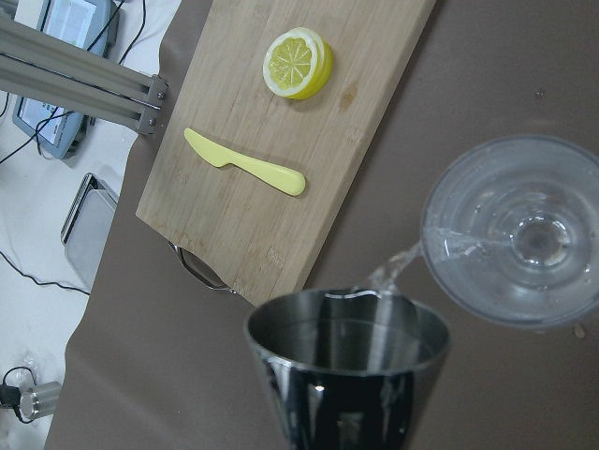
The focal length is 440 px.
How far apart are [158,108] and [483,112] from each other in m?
0.366

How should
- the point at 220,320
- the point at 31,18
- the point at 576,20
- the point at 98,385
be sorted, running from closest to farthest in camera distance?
the point at 576,20, the point at 220,320, the point at 98,385, the point at 31,18

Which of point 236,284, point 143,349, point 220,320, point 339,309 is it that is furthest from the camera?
point 143,349

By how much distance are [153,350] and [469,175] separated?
0.461 meters

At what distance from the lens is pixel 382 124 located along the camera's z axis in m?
0.379

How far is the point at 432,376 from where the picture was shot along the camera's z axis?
155 mm

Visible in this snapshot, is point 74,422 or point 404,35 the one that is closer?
point 404,35

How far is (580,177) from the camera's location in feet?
0.491

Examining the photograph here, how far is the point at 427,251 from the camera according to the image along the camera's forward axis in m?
0.164

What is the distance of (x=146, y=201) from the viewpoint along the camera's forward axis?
51.3cm

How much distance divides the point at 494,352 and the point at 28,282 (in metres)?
0.900

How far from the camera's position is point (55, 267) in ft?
2.737

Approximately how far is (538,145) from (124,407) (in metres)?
0.557

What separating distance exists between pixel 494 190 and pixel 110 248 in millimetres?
524

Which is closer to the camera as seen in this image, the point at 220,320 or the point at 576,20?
the point at 576,20

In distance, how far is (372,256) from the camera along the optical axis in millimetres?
378

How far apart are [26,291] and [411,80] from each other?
0.877 meters

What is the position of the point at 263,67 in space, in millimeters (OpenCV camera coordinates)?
(-34, -149, 405)

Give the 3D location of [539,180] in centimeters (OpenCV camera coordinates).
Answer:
(8.7, -1.7, 15.8)

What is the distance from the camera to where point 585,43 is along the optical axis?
0.301 m

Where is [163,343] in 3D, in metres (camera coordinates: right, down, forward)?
(-0.161, 0.136, 0.512)

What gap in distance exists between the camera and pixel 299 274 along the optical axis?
0.398 meters

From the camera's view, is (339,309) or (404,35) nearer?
(339,309)
